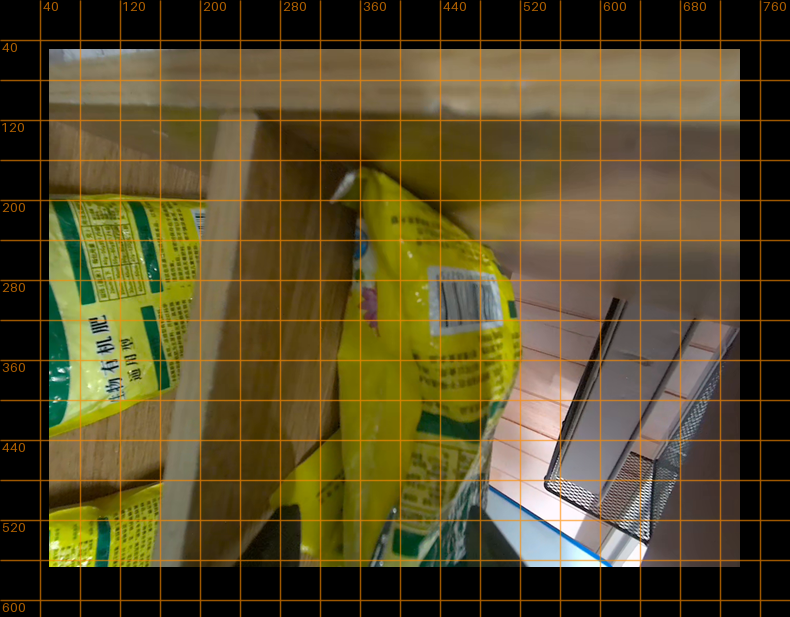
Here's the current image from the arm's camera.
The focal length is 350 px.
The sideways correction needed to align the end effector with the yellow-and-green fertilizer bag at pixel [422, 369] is nine millimetres right.
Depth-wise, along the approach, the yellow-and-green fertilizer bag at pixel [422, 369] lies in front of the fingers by ten millimetres.
